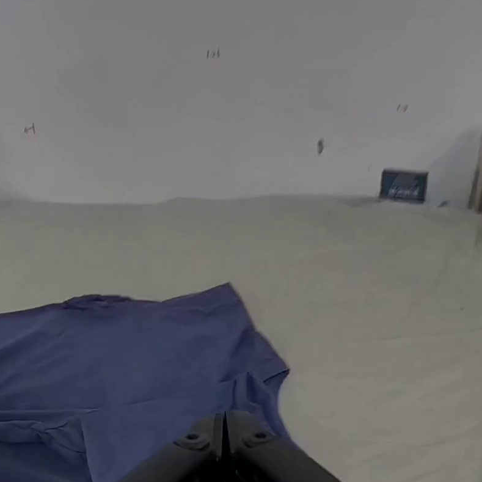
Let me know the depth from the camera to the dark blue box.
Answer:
The dark blue box has a depth from the camera of 42.1 inches.
